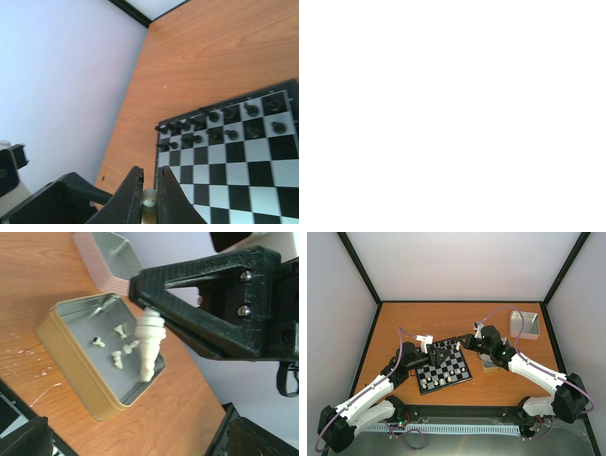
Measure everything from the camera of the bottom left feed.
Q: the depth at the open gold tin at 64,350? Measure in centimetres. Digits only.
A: 34.1
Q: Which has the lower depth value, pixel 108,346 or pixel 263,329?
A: pixel 263,329
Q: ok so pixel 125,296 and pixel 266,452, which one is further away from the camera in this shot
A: pixel 125,296
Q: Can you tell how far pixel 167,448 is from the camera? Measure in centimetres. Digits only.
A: 44.3
